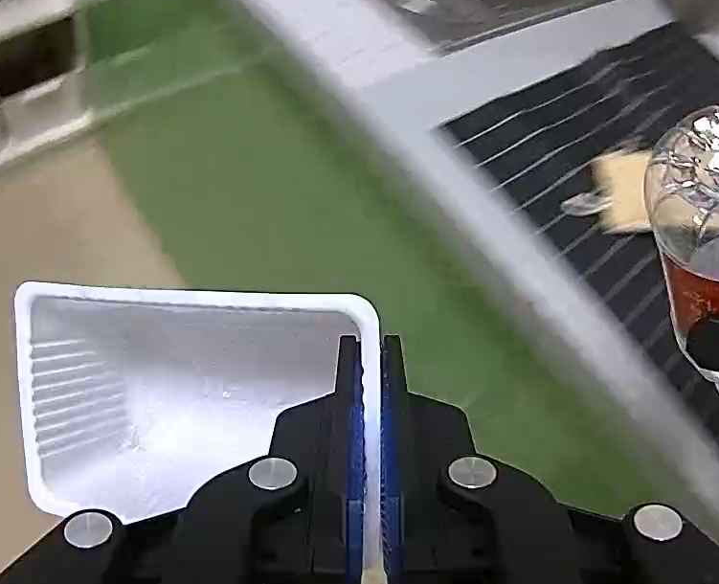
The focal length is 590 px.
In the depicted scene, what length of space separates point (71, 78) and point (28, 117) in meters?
0.137

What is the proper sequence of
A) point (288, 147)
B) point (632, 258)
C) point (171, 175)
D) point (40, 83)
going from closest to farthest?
point (632, 258), point (288, 147), point (171, 175), point (40, 83)

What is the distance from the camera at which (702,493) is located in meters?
0.299

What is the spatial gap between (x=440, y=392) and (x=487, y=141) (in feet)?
0.750

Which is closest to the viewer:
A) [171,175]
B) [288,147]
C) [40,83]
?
[288,147]

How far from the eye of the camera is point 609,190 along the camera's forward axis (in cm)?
38.0

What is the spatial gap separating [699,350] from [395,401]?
0.352 feet

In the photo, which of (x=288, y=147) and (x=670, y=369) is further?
(x=288, y=147)

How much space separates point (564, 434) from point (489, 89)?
0.263 m

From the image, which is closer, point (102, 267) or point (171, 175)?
point (171, 175)

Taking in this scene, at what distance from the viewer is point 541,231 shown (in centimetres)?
36.5

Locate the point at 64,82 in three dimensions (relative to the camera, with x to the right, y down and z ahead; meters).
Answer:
(-0.652, -0.438, 1.113)

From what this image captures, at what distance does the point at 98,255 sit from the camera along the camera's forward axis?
3.903 feet

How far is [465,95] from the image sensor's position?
417 mm

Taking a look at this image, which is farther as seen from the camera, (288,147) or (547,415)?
(288,147)

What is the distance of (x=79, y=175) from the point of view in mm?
1272

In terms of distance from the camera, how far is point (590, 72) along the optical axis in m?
0.462

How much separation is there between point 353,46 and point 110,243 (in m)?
0.961

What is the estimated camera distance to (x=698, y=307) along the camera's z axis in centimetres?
15.4

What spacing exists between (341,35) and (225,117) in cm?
22.5

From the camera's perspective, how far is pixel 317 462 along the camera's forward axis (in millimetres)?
91

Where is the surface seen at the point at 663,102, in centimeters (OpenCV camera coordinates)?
(27.9, -16.5, 46.5)

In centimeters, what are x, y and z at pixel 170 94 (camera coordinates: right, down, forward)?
(-25.1, -25.6, 71.8)
